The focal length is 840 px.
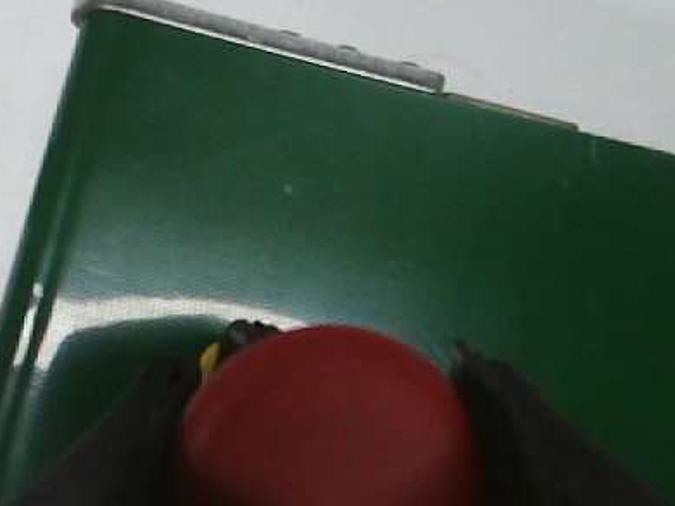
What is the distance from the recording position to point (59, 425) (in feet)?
0.535

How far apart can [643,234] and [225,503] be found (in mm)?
124

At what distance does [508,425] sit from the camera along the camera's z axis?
104 mm

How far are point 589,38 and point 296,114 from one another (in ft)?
0.448

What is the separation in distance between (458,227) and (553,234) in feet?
0.070

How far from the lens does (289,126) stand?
179mm

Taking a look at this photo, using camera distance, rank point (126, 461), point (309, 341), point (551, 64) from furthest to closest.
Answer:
point (551, 64) → point (309, 341) → point (126, 461)

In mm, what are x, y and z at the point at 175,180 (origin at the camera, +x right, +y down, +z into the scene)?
(-33, -15, 174)

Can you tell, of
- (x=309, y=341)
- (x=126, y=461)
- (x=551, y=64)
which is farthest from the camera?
(x=551, y=64)

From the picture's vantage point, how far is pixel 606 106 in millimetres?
271

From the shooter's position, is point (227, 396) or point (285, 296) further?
point (285, 296)

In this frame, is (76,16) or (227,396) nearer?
(227,396)

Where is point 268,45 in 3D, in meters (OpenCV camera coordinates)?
(-0.015, -0.044, 0.179)

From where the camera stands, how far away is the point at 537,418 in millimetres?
104

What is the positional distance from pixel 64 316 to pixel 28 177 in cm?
8.3

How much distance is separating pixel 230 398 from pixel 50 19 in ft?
0.576

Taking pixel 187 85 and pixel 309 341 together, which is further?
pixel 187 85

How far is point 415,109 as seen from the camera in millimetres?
184

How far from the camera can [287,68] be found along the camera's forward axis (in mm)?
180

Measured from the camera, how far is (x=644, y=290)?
0.615 feet

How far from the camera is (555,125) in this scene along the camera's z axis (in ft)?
0.622

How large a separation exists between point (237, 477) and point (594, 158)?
122 mm

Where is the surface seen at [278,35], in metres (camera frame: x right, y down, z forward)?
(-0.013, -0.047, 0.180)
